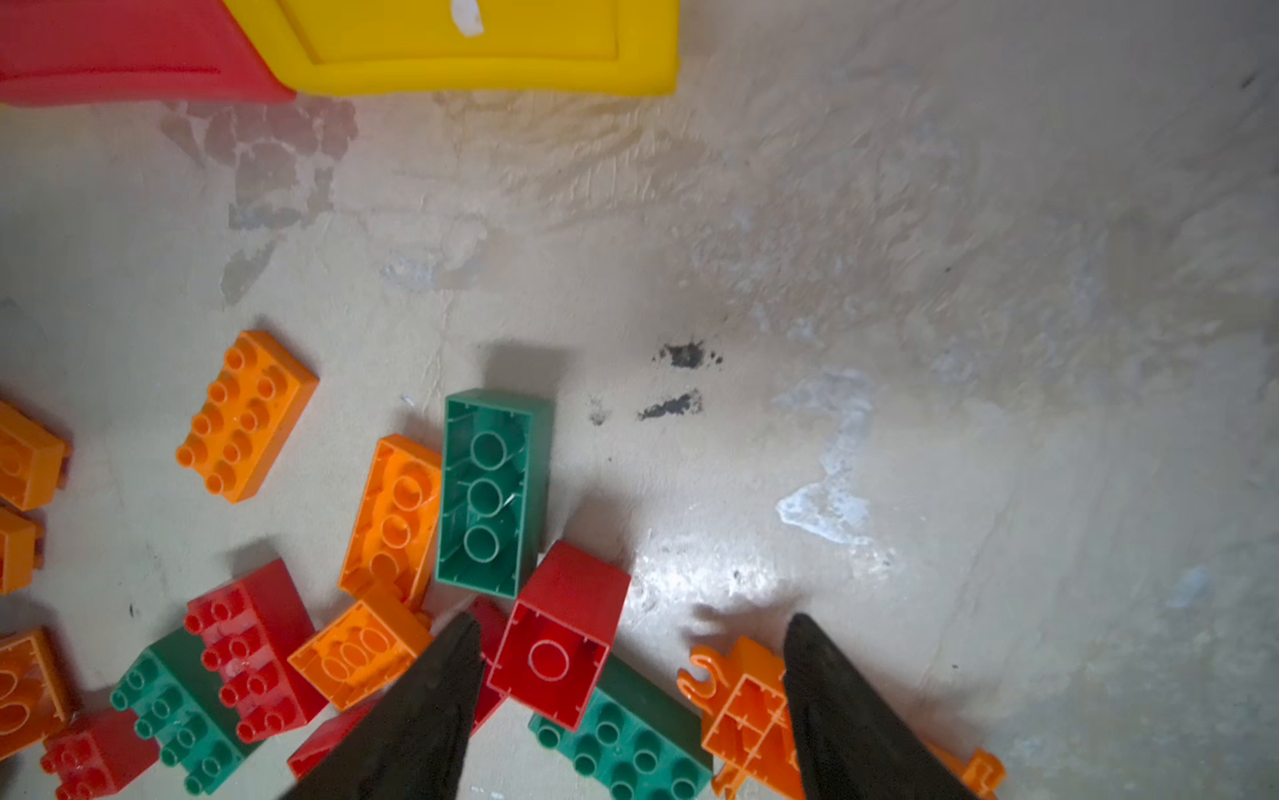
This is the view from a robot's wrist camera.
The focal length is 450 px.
**If a laser pointer held at the green brick @ (166, 687) put its dot on the green lego @ (495, 423), in which direction across the image was it shining, right or left?**
Right

**Which of the green lego @ (495, 423) or the green brick @ (166, 687) has the larger y coordinate if y increases downward in the image?**
The green brick

**If the picture were mirrored horizontally, on which side of the orange brick @ (264, 387) would the green lego @ (495, 423) show up, right or left?**
Left

**If the photo were rotated a quarter turn counterclockwise, would the yellow bin @ (330, 45) end up nearer the bottom or top?**
Bottom

**In a coordinate system for this image where y increases upward, would the green brick @ (166, 687) get a lower y value than the green lego @ (495, 423)?**
Yes

